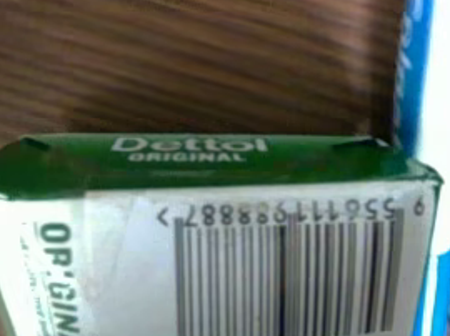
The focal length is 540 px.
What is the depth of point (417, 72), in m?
0.076
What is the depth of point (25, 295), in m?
0.061
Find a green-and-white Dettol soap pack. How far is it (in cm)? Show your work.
Position in the image: (204, 260)
Edges: (4, 319), (412, 319)
Span in pixels = 412 - 4 = 408 px
Real span ≈ 4.8 cm
Depth = focal length · real span / span in pixels = 540 · 4.8 / 408 = 6.4 cm
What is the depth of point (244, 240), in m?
0.057
